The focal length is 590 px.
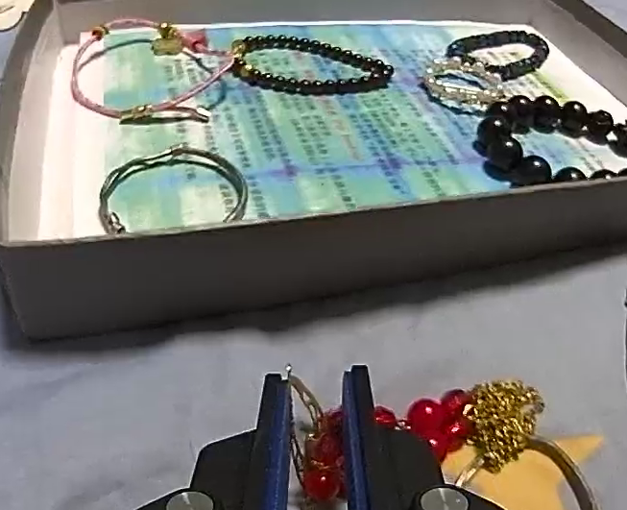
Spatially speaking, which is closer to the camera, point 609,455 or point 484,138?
point 609,455

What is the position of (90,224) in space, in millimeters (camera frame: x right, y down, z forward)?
(-70, -10, 178)

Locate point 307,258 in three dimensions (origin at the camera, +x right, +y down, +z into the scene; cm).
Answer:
(-0.1, 0.1, 15.2)

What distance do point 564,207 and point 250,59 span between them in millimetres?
164

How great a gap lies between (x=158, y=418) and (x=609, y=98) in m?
0.280

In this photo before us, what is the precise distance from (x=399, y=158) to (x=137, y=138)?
0.329 feet

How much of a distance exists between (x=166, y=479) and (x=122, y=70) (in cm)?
19.1

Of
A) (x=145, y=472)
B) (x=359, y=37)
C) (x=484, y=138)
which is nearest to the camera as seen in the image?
(x=145, y=472)

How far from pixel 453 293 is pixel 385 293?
0.021 m

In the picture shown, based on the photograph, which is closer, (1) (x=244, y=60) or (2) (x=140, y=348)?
(2) (x=140, y=348)

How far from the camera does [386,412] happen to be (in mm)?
140

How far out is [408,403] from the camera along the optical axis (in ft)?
0.480

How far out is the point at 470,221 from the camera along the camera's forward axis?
161 mm

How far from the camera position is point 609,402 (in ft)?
0.505

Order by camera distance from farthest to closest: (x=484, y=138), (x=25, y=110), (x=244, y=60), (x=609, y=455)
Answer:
(x=244, y=60) > (x=484, y=138) > (x=25, y=110) > (x=609, y=455)

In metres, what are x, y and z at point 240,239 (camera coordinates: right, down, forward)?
(-0.017, -0.004, 0.140)

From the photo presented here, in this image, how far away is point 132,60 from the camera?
255 mm

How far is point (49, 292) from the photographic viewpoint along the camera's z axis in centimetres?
13.5

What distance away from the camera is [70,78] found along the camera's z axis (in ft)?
0.788

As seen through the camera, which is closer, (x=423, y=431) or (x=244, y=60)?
(x=423, y=431)

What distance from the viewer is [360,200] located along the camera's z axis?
20.3cm

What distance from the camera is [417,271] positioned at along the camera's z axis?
17.1cm

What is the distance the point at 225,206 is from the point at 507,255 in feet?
0.303
